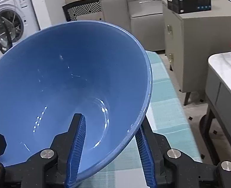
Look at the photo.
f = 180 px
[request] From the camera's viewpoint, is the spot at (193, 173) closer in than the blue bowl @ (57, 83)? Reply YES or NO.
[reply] YES
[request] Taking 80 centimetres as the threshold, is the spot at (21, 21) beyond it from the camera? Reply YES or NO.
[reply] YES
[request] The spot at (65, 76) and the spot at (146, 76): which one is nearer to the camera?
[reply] Looks like the spot at (146, 76).
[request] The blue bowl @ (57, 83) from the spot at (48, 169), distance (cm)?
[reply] Straight line: 13.9 centimetres.
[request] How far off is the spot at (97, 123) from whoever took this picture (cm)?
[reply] Looks like 17.6 centimetres.
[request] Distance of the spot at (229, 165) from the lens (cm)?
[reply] 6.9 centimetres.
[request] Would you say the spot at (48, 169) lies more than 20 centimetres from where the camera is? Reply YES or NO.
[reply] NO
